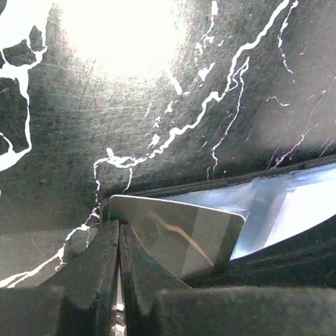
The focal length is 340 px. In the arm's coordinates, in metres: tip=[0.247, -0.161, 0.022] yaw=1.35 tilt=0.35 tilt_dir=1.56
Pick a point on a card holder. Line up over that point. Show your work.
Card holder: at (298, 204)
Going straight down, the gripper lands at: (113, 220)
Gap right in the picture ≈ 0.098 m
Gap up in the picture ≈ -0.012 m, after correcting for the viewing angle (in raw pixels, the point is above the landing spot)
Picture right, in the arm's axes = (cos(yaw), sin(yaw)) = (cos(1.35), sin(1.35)) = (0.219, 0.976)
Picture up, in the arm's axes = (-sin(yaw), cos(yaw)) = (-0.976, 0.219)
Move = gap right × picture right + gap up × picture up = 0.098 × (0.219, 0.976) + (-0.012) × (-0.976, 0.219) = (0.033, 0.093) m
Target = tip + move = (0.247, -0.161) + (0.033, 0.093) = (0.280, -0.068) m
Distance to move = √(0.033² + 0.093²) = 0.099 m
Lined up before moving (within 0.02 m)? 0.099 ≥ 0.02, so no
